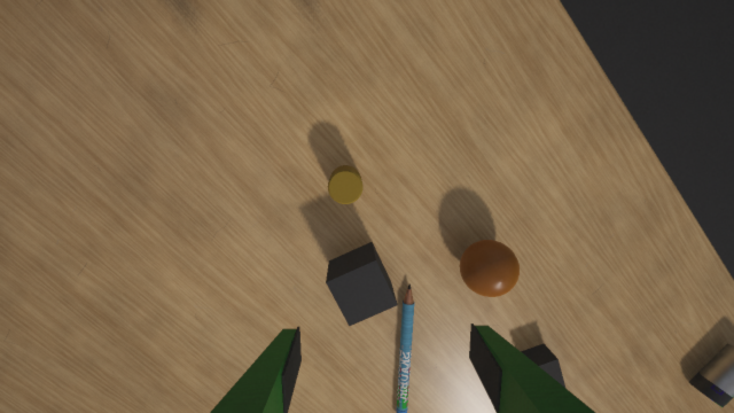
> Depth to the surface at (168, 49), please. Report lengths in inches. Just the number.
8.9
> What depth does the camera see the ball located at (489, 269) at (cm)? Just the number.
23.4
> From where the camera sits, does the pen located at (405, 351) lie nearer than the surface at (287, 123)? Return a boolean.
False
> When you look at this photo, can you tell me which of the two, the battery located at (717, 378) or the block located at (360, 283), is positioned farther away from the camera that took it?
battery
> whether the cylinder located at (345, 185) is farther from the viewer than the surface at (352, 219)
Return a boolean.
False
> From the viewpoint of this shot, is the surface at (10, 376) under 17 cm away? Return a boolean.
False
